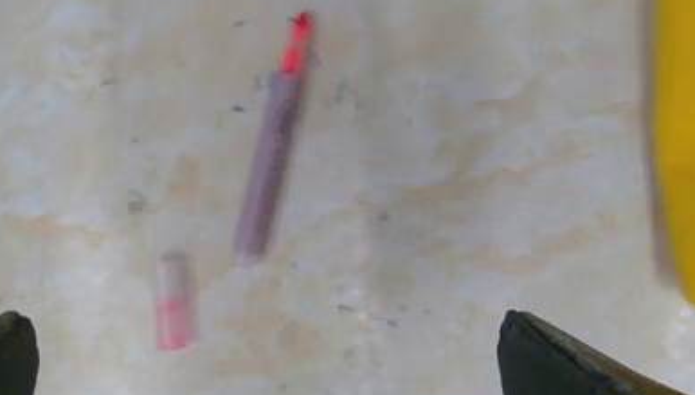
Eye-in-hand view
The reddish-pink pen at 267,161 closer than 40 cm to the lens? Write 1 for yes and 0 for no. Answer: 1
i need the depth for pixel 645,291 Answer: ~29.9 cm
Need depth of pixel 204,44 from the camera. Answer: ~33.0 cm
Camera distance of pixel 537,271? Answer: ~30.6 cm
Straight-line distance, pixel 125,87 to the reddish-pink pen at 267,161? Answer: ~7.6 cm
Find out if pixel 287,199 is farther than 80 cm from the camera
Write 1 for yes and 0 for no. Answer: 0
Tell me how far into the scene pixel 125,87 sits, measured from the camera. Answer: ~33.8 cm
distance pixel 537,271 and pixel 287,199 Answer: ~10.4 cm
